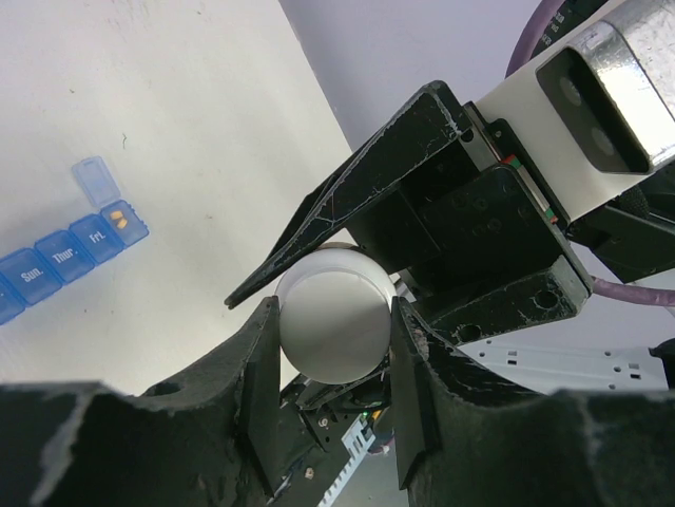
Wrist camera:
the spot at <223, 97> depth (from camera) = 518mm
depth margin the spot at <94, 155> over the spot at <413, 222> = 198mm
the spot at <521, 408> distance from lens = 42mm
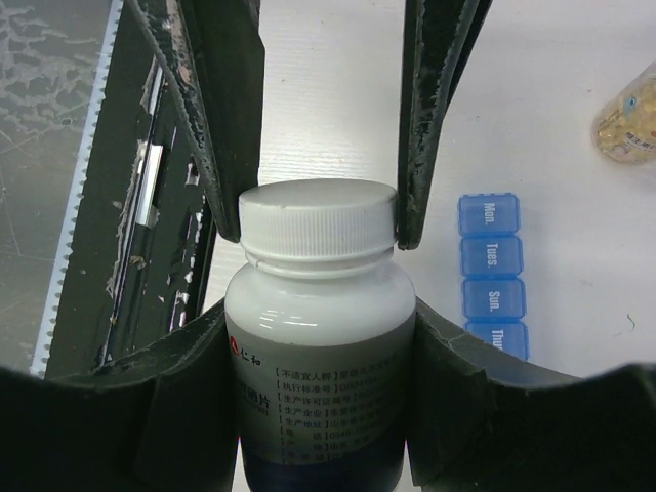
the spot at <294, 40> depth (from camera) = 334mm
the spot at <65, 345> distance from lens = 325mm
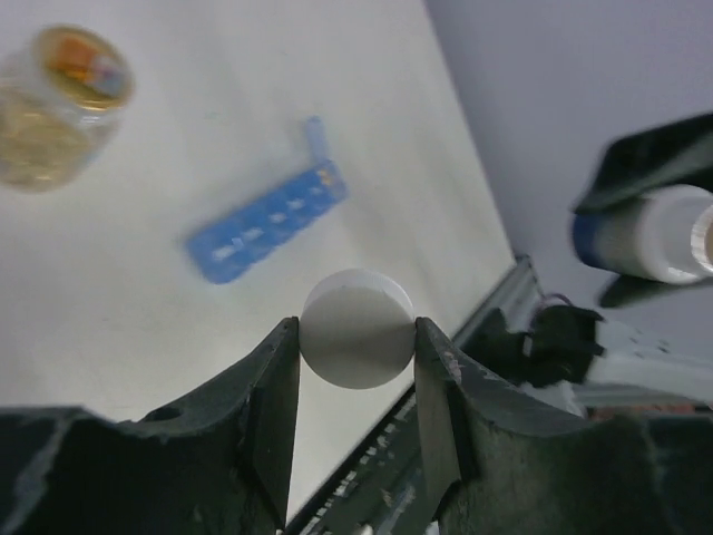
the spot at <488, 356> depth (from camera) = 558mm
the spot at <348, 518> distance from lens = 360mm
